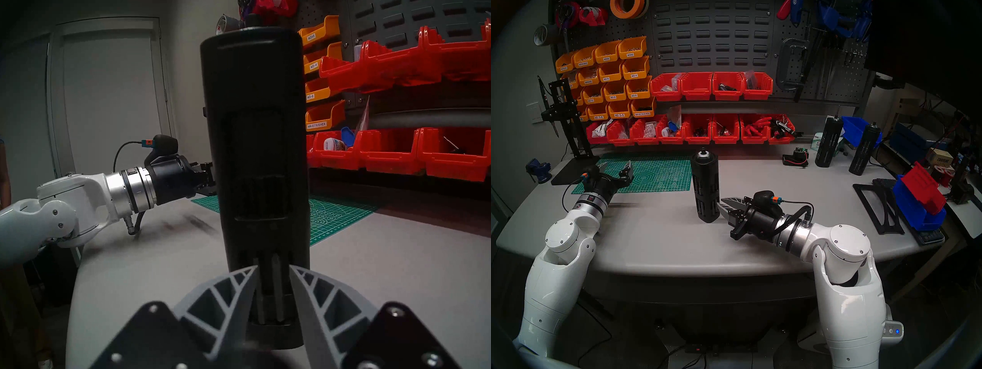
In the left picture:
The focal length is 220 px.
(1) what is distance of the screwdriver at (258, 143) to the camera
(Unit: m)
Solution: It's roughly 0.108 m from the lens.
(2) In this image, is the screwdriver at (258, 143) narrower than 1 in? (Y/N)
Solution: N
